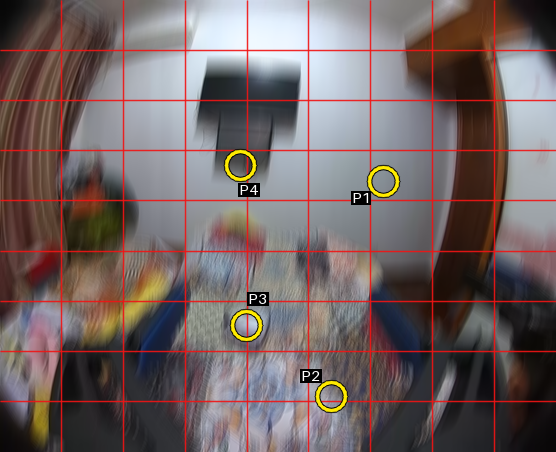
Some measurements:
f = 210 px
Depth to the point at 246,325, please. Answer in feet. 1.3
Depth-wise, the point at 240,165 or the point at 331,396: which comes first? point at 331,396
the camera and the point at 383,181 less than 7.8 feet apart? Yep
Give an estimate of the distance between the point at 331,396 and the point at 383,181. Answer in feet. 5.8
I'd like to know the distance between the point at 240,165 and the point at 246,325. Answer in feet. 4.4
